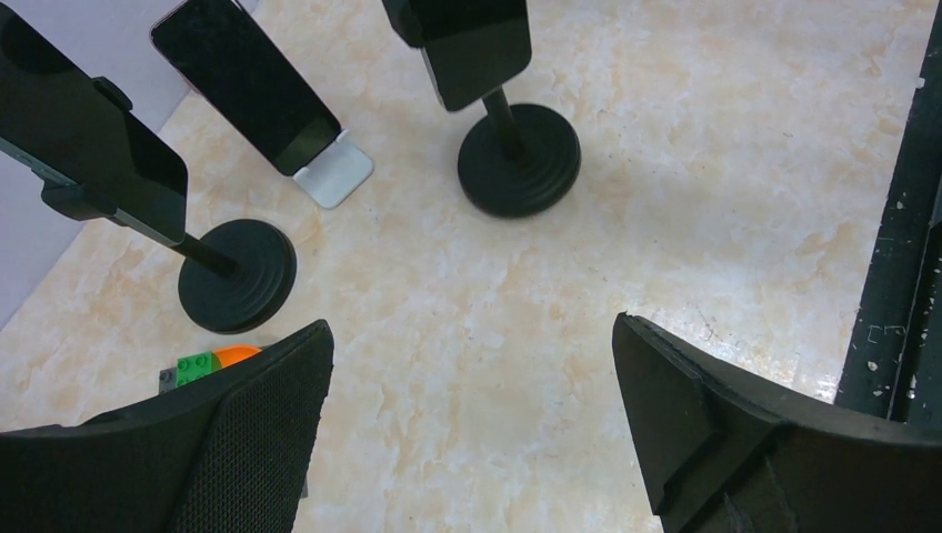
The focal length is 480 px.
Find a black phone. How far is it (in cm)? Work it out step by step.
Position in the image: (207, 38)
Edge pixels: (217, 109), (278, 49)
Size in pixels = sqrt((278 - 217)**2 + (109 - 49)**2) = 86 px
Actual size ~ 7.0 cm
Distance = focal length * actual size / size in pixels = 480 * 7.0 / 86 = 39.1 cm
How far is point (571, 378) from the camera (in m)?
0.378
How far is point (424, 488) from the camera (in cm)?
36.4
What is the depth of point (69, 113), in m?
0.254
